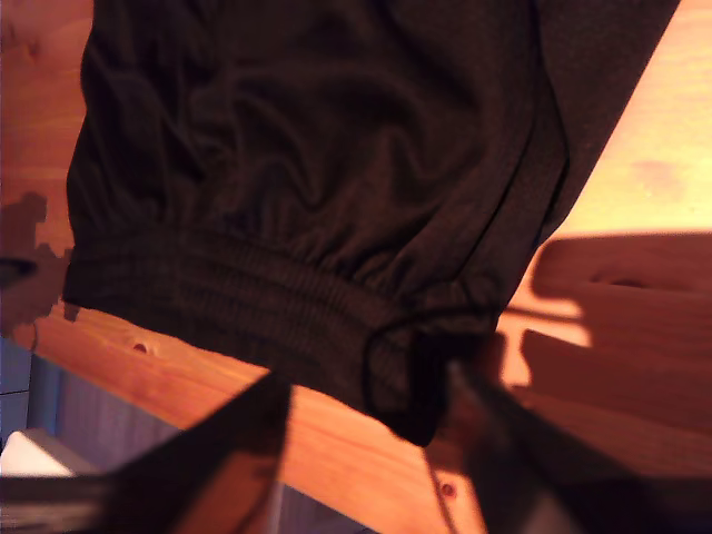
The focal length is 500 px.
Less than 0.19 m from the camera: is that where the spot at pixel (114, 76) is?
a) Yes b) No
b)

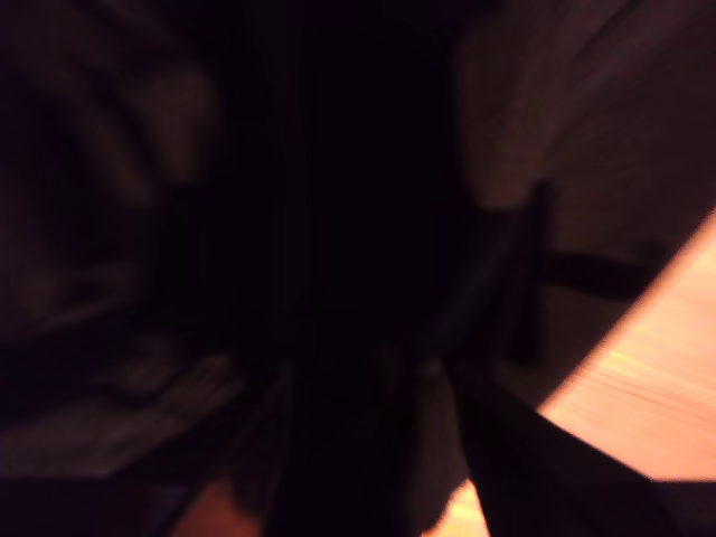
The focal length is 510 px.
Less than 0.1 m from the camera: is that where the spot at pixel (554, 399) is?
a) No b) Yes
a)

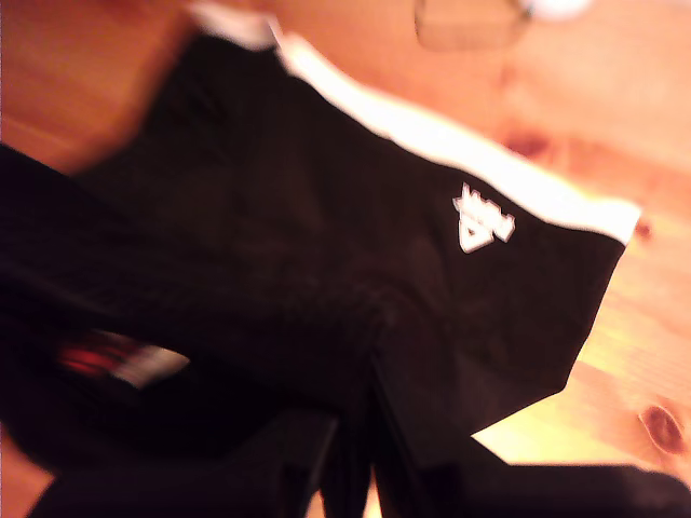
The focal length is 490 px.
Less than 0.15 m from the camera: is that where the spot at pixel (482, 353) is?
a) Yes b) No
b)

